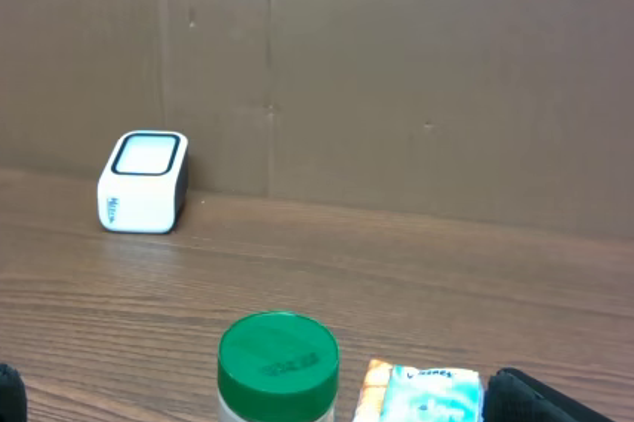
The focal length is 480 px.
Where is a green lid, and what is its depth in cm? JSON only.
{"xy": [280, 357], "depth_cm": 25.4}
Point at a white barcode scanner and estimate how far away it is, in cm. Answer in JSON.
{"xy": [141, 184], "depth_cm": 53.8}
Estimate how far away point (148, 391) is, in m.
0.338
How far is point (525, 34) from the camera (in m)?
0.497
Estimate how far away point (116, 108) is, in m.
0.672
